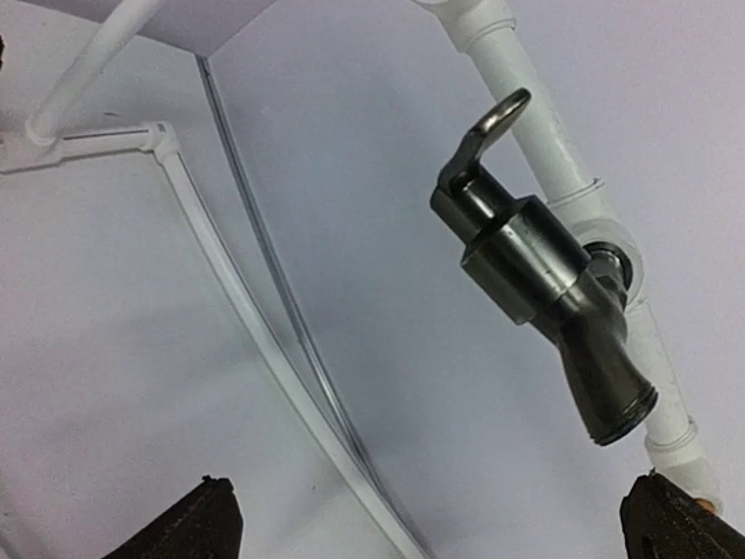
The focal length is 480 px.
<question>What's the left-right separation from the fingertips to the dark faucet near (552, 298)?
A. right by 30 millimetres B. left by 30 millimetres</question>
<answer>A</answer>
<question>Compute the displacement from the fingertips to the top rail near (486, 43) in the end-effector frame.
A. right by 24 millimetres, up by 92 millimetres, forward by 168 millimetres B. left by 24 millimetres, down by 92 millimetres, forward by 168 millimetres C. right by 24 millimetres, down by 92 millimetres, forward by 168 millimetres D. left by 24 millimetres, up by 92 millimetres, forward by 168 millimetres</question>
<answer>A</answer>
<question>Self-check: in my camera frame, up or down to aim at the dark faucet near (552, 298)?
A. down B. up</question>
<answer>B</answer>
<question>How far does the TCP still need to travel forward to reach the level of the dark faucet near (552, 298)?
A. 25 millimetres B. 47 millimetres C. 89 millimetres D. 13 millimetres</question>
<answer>B</answer>
